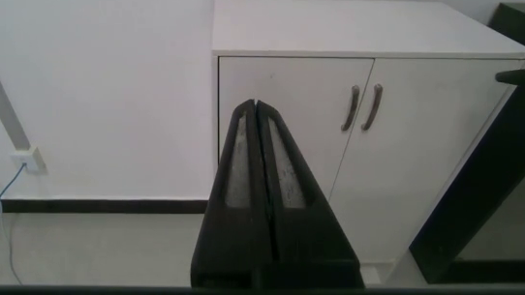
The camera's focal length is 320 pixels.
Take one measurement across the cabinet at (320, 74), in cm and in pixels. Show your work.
Physical size ≈ 54.1 cm
Opposite edges: (216, 6), (460, 167)
Size in pixels = √((460 - 216)² + (167 - 6)²) = 292 px
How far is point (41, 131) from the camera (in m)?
0.84
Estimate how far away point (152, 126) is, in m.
0.83
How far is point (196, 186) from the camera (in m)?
0.99
